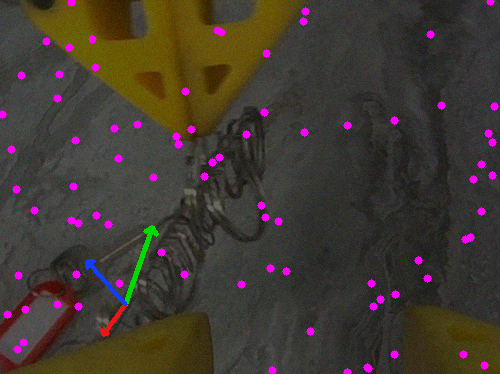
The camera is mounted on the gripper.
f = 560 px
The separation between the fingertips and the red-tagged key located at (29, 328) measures 7.9 inches.
